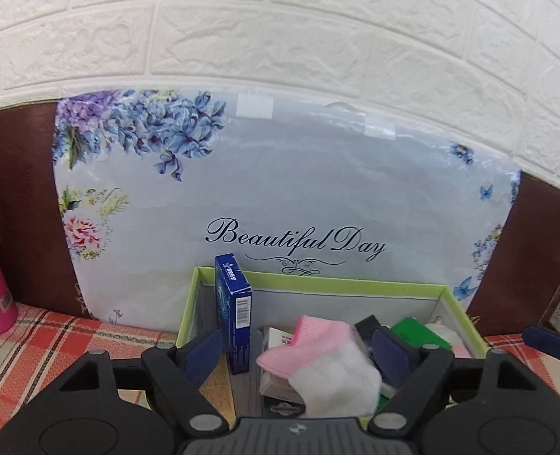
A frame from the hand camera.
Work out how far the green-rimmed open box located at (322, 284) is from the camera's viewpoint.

12.2 inches

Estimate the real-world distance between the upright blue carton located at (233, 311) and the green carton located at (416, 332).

6.7 inches

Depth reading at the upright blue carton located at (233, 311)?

9.7 inches

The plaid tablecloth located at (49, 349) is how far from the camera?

10.4 inches

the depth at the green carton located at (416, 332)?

10.3 inches

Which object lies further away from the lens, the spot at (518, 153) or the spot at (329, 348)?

the spot at (518, 153)

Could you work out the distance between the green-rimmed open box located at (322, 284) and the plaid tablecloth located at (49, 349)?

12.6 inches

